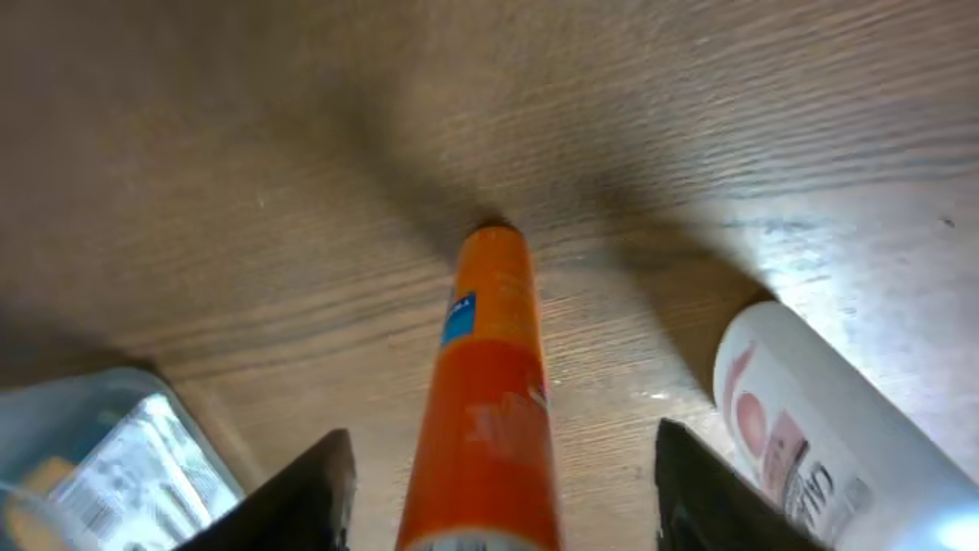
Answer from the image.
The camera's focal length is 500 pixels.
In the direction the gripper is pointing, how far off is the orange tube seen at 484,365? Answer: 1.7 centimetres from the fingertips.
